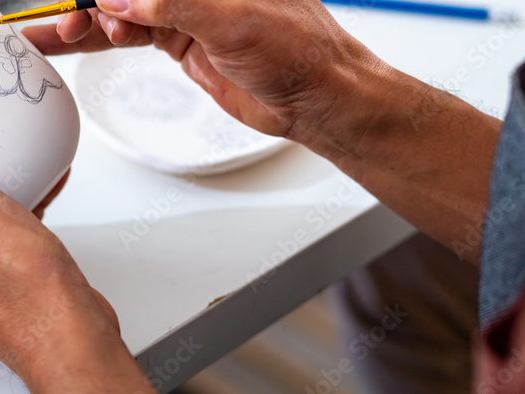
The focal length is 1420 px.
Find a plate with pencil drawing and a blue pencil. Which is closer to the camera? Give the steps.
Plate with pencil drawing: pixel (162, 114), depth ≈ 65.5 cm
Blue pencil: pixel (416, 6), depth ≈ 72.3 cm
Compare the depths: 65.5 < 72.3
Closer: plate with pencil drawing
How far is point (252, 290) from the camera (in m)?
0.583
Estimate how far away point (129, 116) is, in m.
0.650
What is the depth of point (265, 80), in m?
0.585
